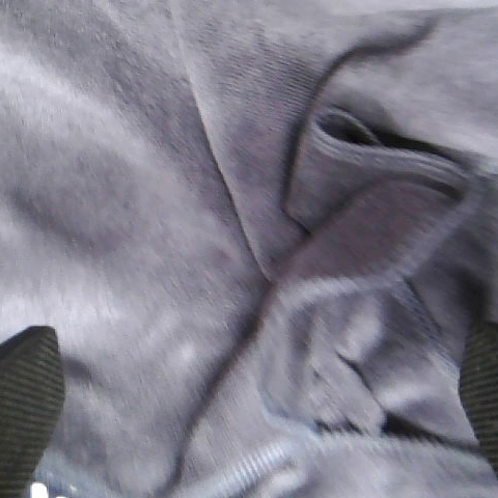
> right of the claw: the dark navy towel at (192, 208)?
No.
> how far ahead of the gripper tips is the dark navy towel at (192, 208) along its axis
8.0 cm.
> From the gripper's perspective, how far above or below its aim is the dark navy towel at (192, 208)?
1.1 cm up.
